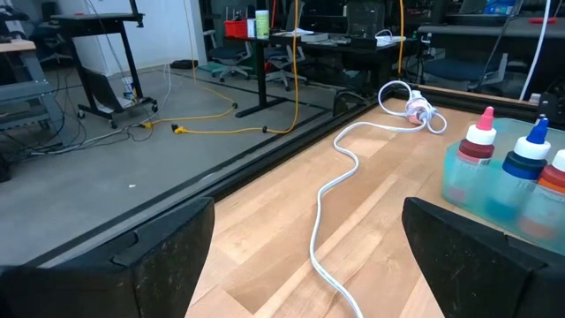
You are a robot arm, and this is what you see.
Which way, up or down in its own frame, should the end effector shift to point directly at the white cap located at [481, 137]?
Down
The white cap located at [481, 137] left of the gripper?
No
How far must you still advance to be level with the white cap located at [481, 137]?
~212 millimeters
